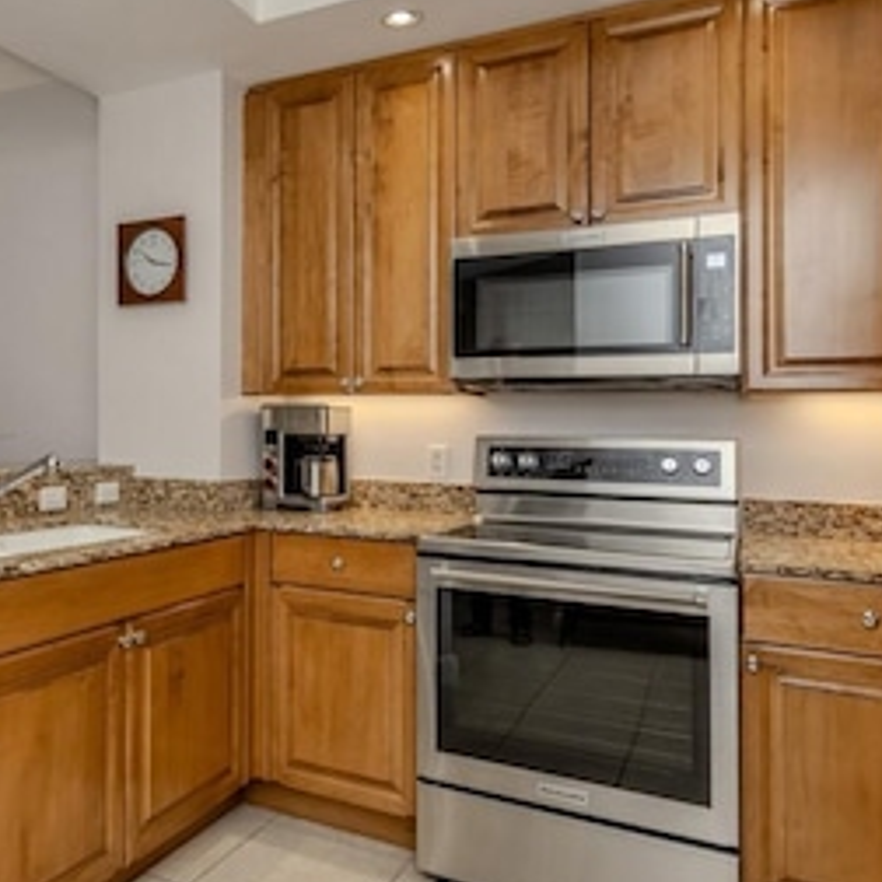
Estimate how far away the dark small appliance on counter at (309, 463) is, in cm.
298.8
